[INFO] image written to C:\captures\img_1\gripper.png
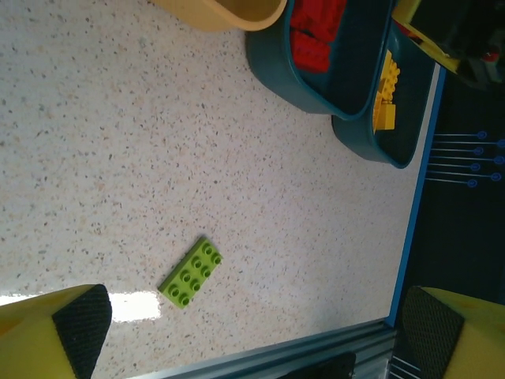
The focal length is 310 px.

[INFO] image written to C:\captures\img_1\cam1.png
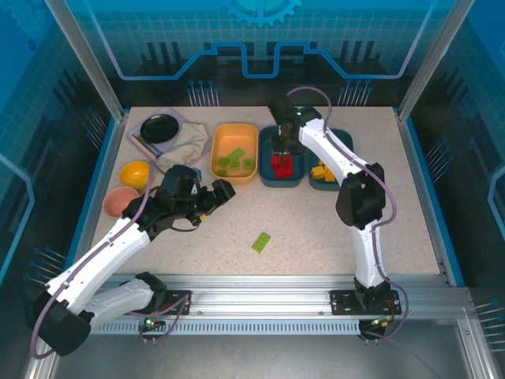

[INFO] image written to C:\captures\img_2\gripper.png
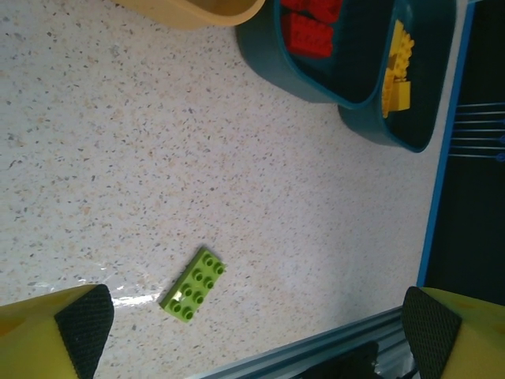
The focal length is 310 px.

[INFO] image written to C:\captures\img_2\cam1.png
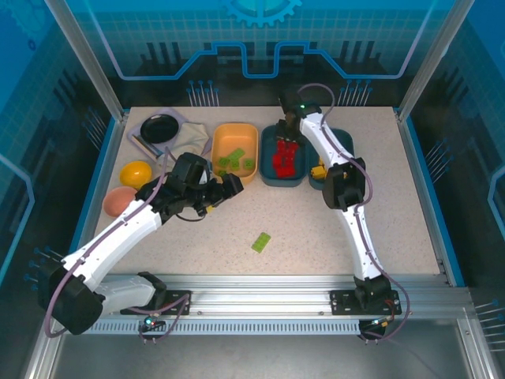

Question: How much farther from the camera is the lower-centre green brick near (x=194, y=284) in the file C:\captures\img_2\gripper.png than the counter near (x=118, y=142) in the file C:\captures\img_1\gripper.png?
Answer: 4.2 centimeters

